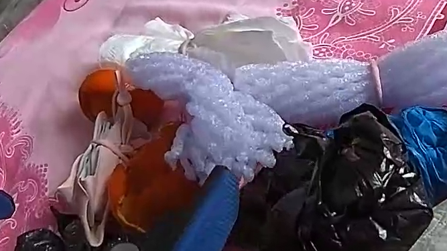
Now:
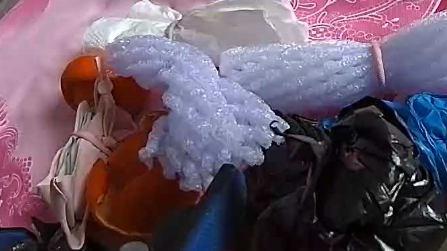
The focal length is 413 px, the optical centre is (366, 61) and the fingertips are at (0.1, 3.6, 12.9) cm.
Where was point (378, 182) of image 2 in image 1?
[372, 171]
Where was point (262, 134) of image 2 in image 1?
[275, 140]
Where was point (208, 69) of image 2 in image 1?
[225, 83]
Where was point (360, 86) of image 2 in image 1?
[360, 100]
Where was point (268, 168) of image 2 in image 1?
[277, 170]
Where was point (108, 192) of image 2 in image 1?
[128, 194]
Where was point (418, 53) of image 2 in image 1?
[412, 71]
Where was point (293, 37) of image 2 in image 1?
[299, 55]
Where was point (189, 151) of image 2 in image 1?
[212, 153]
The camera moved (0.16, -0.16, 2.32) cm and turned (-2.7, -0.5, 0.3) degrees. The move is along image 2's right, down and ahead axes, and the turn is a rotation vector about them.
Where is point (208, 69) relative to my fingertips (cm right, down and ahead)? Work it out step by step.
Same point in image 1: (225, 83)
Lens distortion: too large to triangulate
Depth by eye ≈ 16.2 cm
Right of the camera ≈ -6.5 cm
Down from the camera ≈ 0.3 cm
Offset = (right, down, depth) − fingertips = (-6.5, 0.3, 16.2) − (0.1, 3.6, 12.9) = (-6.6, -3.3, 3.3) cm
Between the fingers? no
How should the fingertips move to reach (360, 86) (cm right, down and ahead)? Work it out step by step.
Same point in image 1: (360, 100)
Lens distortion: small
Corrected for the turn = (360, 100) rotated by (2.7, 0.5, -0.3) degrees = (364, 80)
Shift in y = 80 − 86 = -6 px, too small to triangulate
Depth by eye ≈ 18.9 cm
Right of the camera = (x − centre x) × depth ÷ focal length = (360 − 366) × 18.9 ÷ 413 = -0.3 cm
Down from the camera = (y − centre y) × depth ÷ focal length = (86 − 61) × 18.9 ÷ 413 = 1.1 cm
Offset = (right, down, depth) − fingertips = (-0.3, 1.1, 18.9) − (0.1, 3.6, 12.9) = (-0.4, -2.5, 6.0) cm
Between the fingers? no
